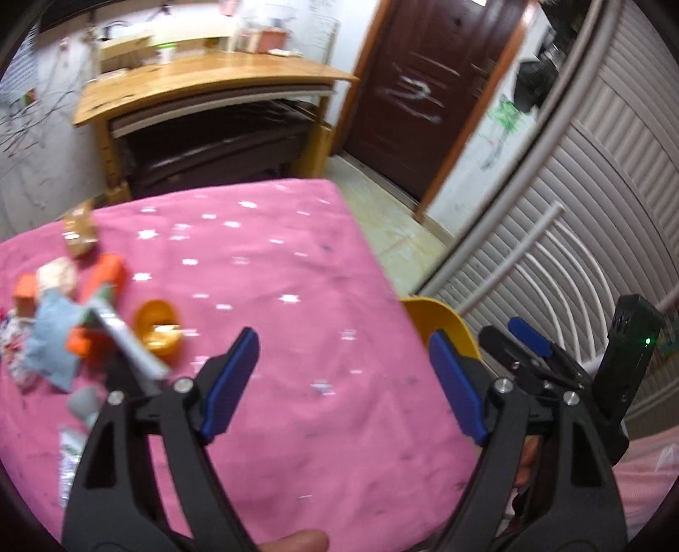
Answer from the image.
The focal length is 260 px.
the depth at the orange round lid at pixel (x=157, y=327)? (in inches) I'd estimate 6.4 in.
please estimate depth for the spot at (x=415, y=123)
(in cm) Close to 143.2 cm.
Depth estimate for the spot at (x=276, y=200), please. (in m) Around 0.277 m.
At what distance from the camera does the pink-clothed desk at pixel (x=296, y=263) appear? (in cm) It's 23.6 cm away.
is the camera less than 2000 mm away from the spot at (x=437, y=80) yes
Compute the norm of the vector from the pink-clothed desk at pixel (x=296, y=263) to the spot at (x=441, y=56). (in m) 1.625 m or so.
